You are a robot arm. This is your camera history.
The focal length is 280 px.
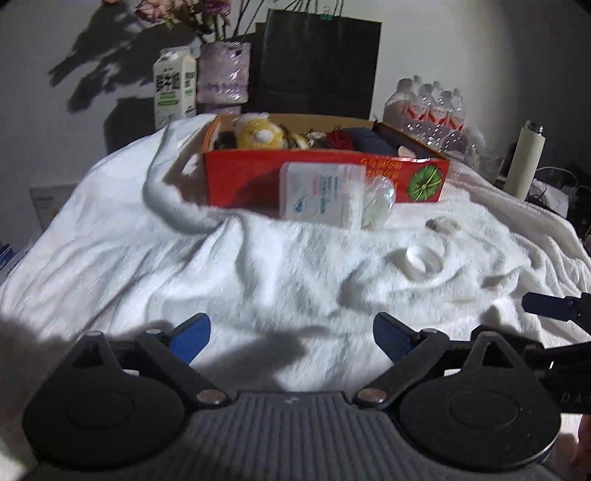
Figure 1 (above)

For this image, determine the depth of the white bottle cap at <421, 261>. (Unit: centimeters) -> 25.1 cm
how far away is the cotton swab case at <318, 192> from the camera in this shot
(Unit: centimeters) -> 25.0 cm
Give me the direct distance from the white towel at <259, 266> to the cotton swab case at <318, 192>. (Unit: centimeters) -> 8.8 cm
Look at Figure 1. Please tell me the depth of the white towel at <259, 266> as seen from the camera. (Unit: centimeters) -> 22.1 cm
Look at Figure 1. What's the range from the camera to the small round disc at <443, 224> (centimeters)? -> 31.0 cm
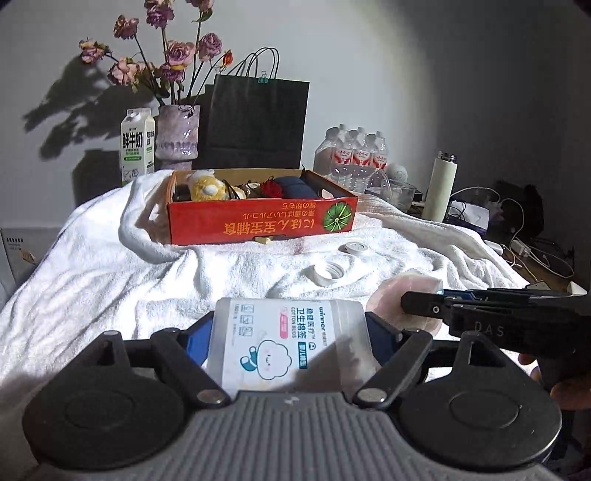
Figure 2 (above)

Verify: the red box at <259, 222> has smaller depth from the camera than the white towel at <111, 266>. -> no
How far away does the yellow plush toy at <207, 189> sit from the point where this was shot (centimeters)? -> 44.1 cm
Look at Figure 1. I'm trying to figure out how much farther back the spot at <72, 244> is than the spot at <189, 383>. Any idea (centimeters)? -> 16.3 cm
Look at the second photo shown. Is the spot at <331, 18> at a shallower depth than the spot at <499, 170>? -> yes
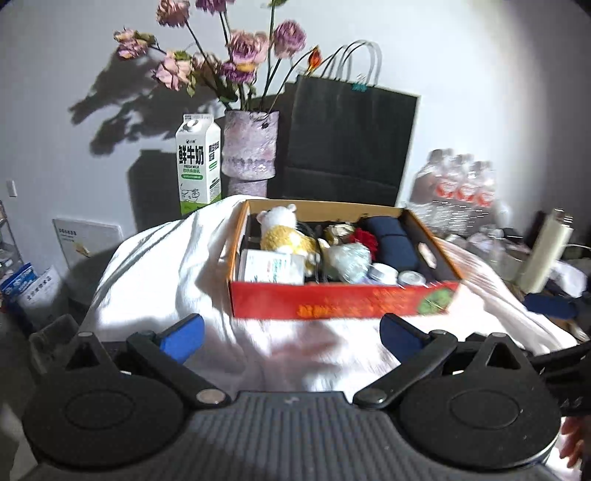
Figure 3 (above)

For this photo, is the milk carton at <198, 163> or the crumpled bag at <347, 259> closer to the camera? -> the crumpled bag
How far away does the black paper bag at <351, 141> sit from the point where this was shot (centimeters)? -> 51.0 cm
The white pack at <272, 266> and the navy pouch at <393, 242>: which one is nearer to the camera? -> the white pack
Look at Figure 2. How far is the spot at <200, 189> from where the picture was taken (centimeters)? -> 44.2 cm
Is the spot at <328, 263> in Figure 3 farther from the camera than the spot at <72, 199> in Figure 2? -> no
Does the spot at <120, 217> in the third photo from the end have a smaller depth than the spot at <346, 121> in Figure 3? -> yes
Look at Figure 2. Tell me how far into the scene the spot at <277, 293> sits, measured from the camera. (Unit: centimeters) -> 31.2 cm
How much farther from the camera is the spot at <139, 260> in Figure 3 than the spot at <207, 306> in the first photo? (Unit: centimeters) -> 16.7 cm
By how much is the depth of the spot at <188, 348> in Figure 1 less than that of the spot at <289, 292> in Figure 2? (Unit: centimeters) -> 19.9 cm
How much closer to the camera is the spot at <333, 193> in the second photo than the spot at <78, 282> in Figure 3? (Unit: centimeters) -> 45.2 cm
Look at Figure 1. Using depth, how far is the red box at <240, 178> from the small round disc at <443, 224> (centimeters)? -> 25.1 cm
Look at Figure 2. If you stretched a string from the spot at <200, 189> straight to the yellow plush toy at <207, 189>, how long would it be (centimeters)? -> 1.2 cm
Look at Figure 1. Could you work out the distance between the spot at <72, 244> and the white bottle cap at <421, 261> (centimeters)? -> 36.2 cm
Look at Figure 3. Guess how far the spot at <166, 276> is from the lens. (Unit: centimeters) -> 36.6 cm
